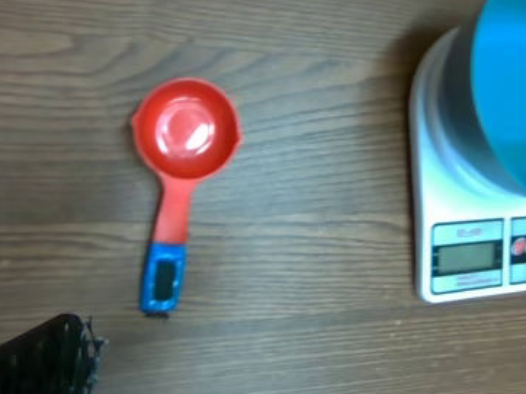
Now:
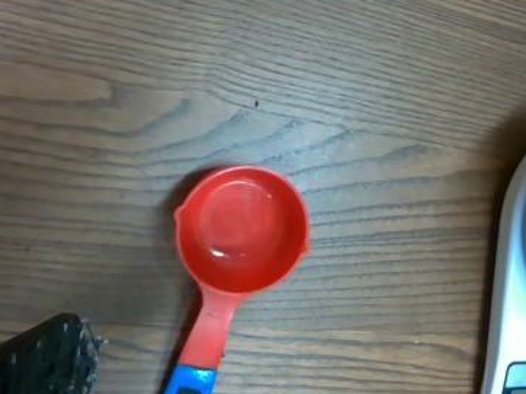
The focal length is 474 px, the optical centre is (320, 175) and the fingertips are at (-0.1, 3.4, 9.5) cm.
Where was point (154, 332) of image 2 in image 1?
[134, 225]
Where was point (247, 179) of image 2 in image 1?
[186, 90]
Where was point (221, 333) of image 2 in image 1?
[184, 213]
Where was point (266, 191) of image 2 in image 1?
[203, 100]
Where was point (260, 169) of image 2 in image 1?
[196, 80]
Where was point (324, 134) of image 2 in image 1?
[249, 59]
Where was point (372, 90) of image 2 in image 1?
[285, 20]
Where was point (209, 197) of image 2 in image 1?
[158, 107]
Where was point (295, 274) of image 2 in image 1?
[241, 171]
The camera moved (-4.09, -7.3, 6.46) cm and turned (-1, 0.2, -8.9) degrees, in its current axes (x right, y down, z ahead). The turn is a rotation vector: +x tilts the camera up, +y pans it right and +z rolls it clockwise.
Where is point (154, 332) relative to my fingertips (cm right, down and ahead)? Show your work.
In image 1: (134, 225)
Lens distortion: small
With the camera's turn undone = (134, 225) rotated by (1, -0.2, 8.9) degrees = (127, 187)
Shift in y = 187 - 332 = -145 px
Pixels from centre = 187 - 175 = 12 px
Depth = (focal length * move down - pixels from centre * move ahead) / shift = (474 * (-7.3) - 12 * 6.46) / (-145) = (-3460.2 - 77.52) / (-145) = -3537.72 / (-145) = 24.4 cm
Right of the camera = (x - centre x) * depth / focal length = (154 - 320) * 24.4 / 474 = -8.5 cm
Down from the camera = (y - centre y) * depth / focal length = (332 - 175) * 24.4 / 474 = 8.1 cm
From the fingertips = (right, down, depth) - fingertips = (-8.5, 8.1, 24.4) - (-0.1, 3.4, 9.5) = (-8.4, 4.7, 14.9) cm
Would the fingertips close on that exact spot? no
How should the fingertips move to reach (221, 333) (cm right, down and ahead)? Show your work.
In image 1: (184, 213)
Lens distortion: small
With the camera's turn undone = (184, 213) rotated by (1, -0.2, 8.9) degrees = (179, 183)
Shift in y = 183 - 333 = -150 px
Pixels from centre = 183 - 175 = 8 px
Depth = (focal length * move down - pixels from centre * move ahead) / shift = (474 * (-7.3) - 8 * 6.46) / (-150) = (-3460.2 - 51.68) / (-150) = -3511.88 / (-150) = 23.4 cm
Right of the camera = (x - centre x) * depth / focal length = (221 - 320) * 23.4 / 474 = -4.9 cm
Down from the camera = (y - centre y) * depth / focal length = (333 - 175) * 23.4 / 474 = 7.8 cm
From the fingertips = (right, down, depth) - fingertips = (-4.9, 7.8, 23.4) - (-0.1, 3.4, 9.5) = (-4.8, 4.4, 13.9) cm
Would the fingertips close on that exact spot? no
